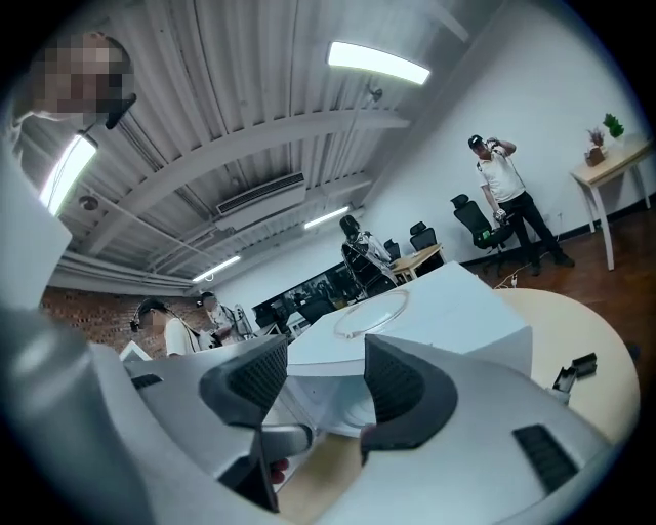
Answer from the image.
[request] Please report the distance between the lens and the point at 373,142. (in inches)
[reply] 100.0
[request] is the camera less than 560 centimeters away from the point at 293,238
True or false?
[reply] true
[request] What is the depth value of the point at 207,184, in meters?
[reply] 1.717
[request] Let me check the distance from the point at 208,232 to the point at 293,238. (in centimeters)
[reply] 226.2
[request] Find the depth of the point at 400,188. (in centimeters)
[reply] 290.7
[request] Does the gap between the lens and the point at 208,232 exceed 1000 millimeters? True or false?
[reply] true
